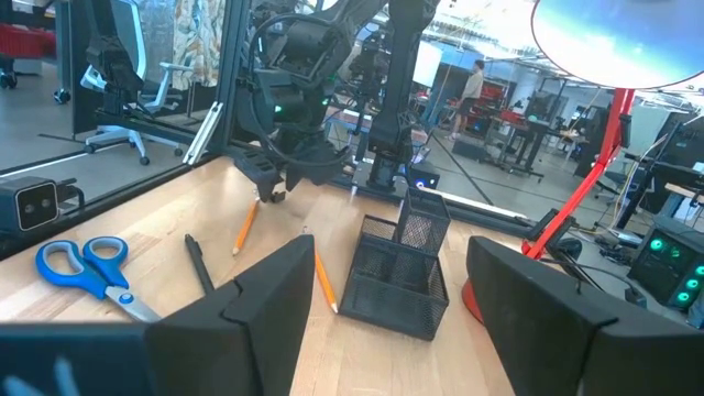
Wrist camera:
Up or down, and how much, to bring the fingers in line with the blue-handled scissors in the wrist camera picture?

In the wrist camera image, the vertical offset of the blue-handled scissors from the gripper's pointing line is 0.138 m down.

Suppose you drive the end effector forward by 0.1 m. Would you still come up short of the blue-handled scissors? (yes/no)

yes

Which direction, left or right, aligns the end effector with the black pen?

Relative to my fingers, the black pen is on my left.

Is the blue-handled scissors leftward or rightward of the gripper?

To line up with the blue-handled scissors, the gripper must shift left.

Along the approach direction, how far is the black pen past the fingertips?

Measured along the approach axis, the fingertips are short of the black pen by 0.278 m.

